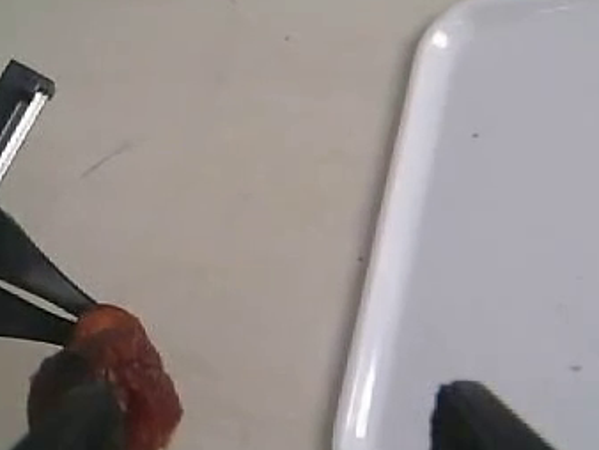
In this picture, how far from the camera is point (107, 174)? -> 61.1 centimeters
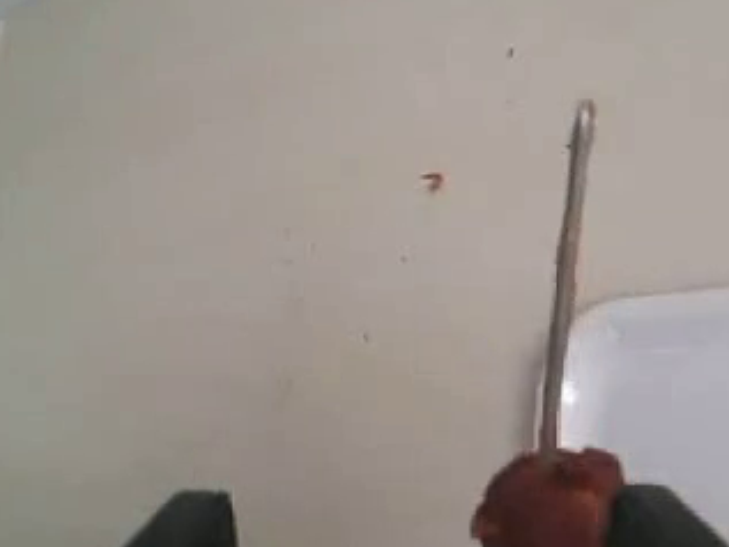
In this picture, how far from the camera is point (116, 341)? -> 62.8 centimeters
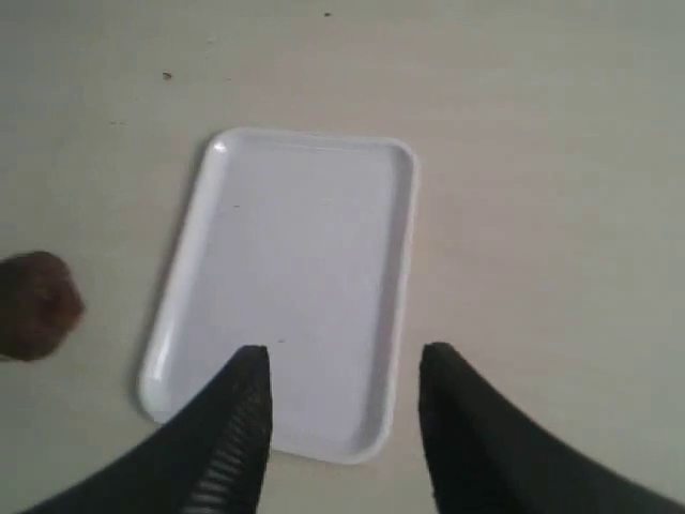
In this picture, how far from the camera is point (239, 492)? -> 9.0 centimeters
